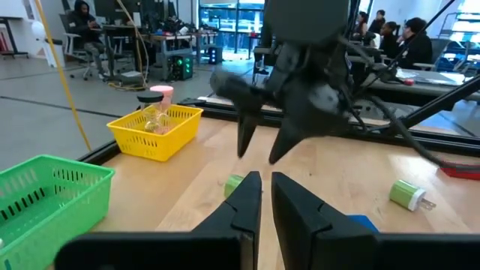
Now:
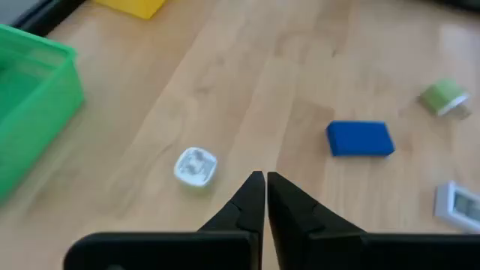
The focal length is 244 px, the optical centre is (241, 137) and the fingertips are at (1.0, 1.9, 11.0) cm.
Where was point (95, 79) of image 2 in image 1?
[118, 201]
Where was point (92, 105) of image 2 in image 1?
[114, 218]
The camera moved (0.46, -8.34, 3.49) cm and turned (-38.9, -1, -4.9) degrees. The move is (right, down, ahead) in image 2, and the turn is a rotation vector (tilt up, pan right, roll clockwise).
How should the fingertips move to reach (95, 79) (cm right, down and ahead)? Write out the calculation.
In image 1: (118, 201)
Lens distortion: small
Corrected for the turn = (118, 201) rotated by (38.9, 1, 4.9) degrees = (117, 16)
Parallax in y = 16 - 79 = -63 px
Pixels from centre = 16 - 137 = -121 px
Depth = (focal length * move down - pixels from centre * move ahead) / parallax = (244 * (-8.34) - (-121) * 3.49) / (-63) = (-2034.96 - (-422.29)) / (-63) = -1612.67 / (-63) = 25.6 cm
Right of the camera ~ -15.5 cm
Down from the camera ~ -6.1 cm
From the fingertips = (right, down, depth) - fingertips = (-15.5, -6.1, 25.6) - (1.0, 1.9, 11.0) = (-16.5, -8.0, 14.6) cm
Between the fingers? no
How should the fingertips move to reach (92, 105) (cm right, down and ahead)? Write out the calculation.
In image 1: (114, 218)
Lens distortion: small
Corrected for the turn = (114, 218) rotated by (38.9, 1, 4.9) degrees = (117, 34)
Parallax in y = 34 - 105 = -71 px
Pixels from centre = 34 - 137 = -103 px
Depth = (focal length * move down - pixels from centre * move ahead) / parallax = (244 * (-8.34) - (-103) * 3.49) / (-71) = (-2034.96 - (-359.47)) / (-71) = -1675.49 / (-71) = 23.6 cm
Right of the camera ~ -14.6 cm
Down from the camera ~ -3.1 cm
From the fingertips = (right, down, depth) - fingertips = (-14.6, -3.1, 23.6) - (1.0, 1.9, 11.0) = (-15.6, -5.0, 12.6) cm
Between the fingers? no
